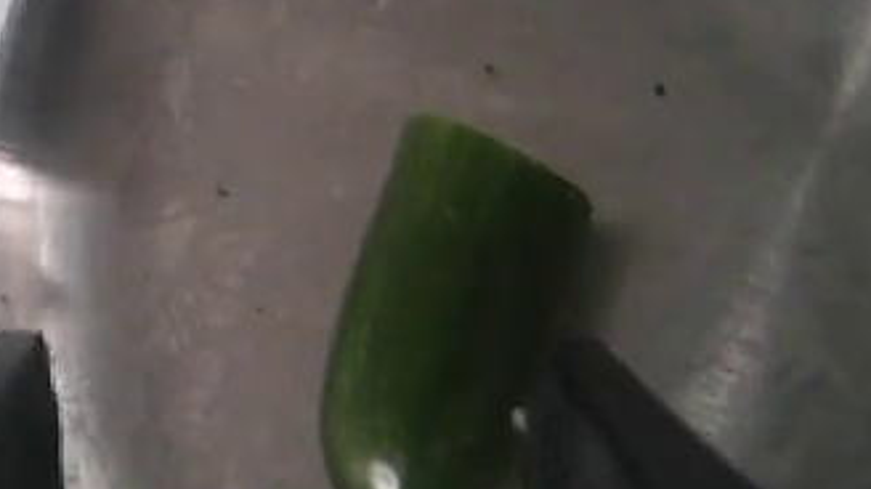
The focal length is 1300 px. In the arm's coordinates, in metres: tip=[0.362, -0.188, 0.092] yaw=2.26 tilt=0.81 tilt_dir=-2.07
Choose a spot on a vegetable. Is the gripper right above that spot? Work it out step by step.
Vegetable: at (474, 232)
Where the gripper would land: (444, 477)
Error right in the picture ~ 0.006 m
Error up in the picture ~ 0.030 m
Picture right, in the arm's axes = (cos(yaw), sin(yaw)) = (cos(2.26), sin(2.26)) = (-0.636, 0.772)
Picture up, in the arm's axes = (-sin(yaw), cos(yaw)) = (-0.772, -0.636)
Move = error right * picture right + error up * picture up = 0.006 * (-0.636, 0.772) + 0.030 * (-0.772, -0.636) = (-0.027, -0.014) m
Target = tip + move = (0.362, -0.188) + (-0.027, -0.014) = (0.335, -0.202) m
Distance to move = sqrt((-0.027)**2 + (-0.014)**2) = 0.030 m
Lined up (within 0.02 m)? 0.030 >= 0.02, so no
